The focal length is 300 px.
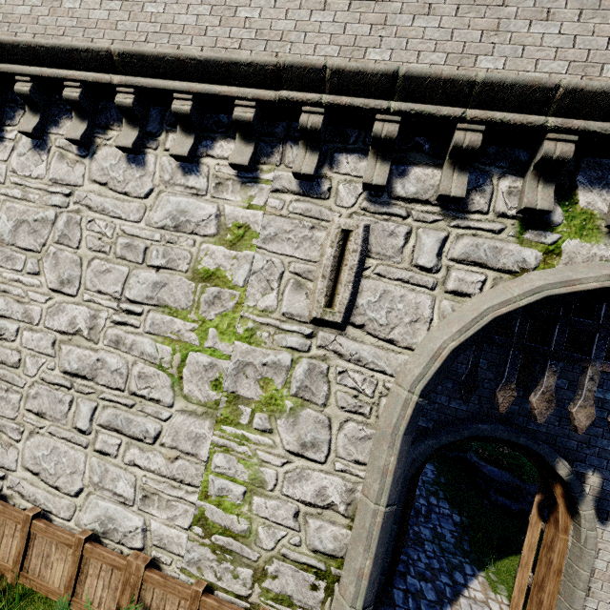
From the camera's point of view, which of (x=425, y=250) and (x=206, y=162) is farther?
(x=206, y=162)

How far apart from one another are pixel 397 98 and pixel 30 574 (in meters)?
8.93

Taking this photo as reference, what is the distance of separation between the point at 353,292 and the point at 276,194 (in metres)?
1.85

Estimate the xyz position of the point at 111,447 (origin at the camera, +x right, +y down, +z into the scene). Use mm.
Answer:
(-3097, 2287, 4895)

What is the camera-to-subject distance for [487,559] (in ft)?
25.3

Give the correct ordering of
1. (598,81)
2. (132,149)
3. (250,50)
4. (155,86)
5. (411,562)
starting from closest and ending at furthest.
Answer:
(598,81) → (250,50) → (155,86) → (132,149) → (411,562)

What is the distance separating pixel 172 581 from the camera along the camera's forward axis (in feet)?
14.5

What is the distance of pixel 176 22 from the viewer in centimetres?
443

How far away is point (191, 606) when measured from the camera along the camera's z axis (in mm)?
4285

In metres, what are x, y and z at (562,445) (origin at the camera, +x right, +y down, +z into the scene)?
(5.01, 2.73, 5.92)

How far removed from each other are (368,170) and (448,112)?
1109 mm

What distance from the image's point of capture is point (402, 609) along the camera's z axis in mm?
5996

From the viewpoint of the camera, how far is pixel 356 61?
388 centimetres

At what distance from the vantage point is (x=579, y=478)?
5.66 meters

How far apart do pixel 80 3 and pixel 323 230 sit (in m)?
5.24

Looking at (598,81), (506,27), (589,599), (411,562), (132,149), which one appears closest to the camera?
(598,81)

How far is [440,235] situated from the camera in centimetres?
409

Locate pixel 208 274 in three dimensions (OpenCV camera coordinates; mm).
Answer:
(-1495, -464, 4715)

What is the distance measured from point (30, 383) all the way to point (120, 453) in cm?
206

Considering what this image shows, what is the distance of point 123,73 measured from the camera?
4.71 m

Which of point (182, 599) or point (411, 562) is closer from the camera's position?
point (182, 599)

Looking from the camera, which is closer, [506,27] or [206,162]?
[506,27]

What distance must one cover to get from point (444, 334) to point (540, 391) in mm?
1875
